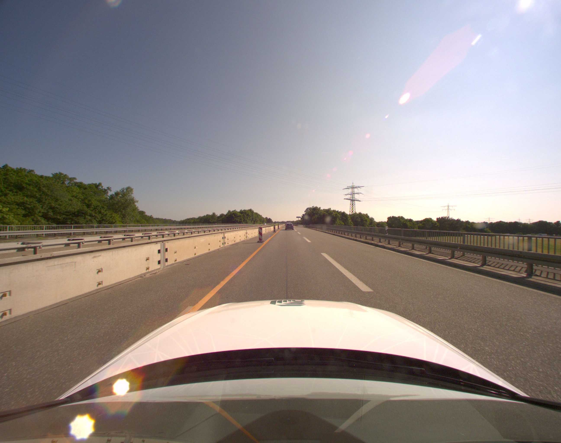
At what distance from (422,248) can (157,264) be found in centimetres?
1264

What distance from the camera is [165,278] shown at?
571 cm

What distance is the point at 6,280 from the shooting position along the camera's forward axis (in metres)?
3.18

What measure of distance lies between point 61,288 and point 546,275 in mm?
11252

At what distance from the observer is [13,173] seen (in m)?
33.3

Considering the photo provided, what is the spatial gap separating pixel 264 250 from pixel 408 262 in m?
6.74

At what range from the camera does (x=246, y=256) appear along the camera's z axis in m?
9.47

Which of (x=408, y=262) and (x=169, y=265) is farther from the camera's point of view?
(x=408, y=262)

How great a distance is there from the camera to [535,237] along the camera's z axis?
21.1 feet

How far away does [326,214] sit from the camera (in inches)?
2422

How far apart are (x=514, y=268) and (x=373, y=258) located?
4.11 m

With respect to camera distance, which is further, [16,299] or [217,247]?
[217,247]

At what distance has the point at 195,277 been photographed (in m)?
5.89

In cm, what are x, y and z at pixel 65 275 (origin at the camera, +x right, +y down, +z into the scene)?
(-417, 103, 400)

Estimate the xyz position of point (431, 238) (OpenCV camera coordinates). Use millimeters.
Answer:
(7782, 946, 11143)

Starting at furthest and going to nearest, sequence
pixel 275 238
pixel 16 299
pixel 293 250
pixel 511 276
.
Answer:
pixel 275 238 → pixel 293 250 → pixel 511 276 → pixel 16 299

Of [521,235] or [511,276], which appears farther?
[521,235]

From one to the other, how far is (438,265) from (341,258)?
337 centimetres

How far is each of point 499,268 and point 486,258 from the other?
0.88m

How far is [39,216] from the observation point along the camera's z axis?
1208 inches

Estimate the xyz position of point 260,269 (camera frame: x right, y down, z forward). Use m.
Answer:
(-0.76, 1.57, 6.78)

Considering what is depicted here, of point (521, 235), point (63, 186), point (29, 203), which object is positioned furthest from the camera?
point (63, 186)

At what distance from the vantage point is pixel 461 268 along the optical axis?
6753 mm
